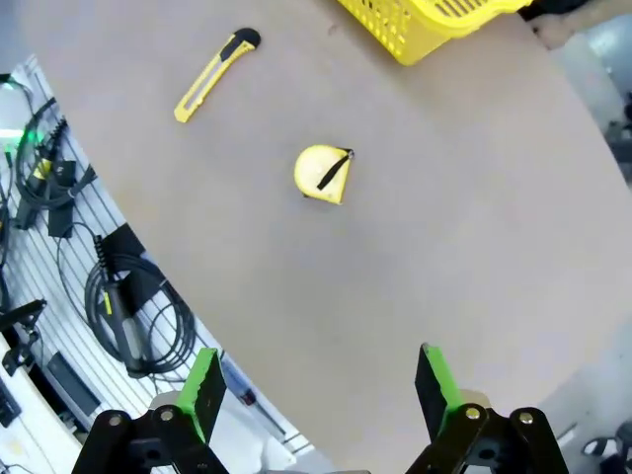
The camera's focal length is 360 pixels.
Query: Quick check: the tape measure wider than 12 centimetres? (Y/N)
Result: N
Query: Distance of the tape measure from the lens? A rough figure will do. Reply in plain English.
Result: The depth is 38 centimetres.
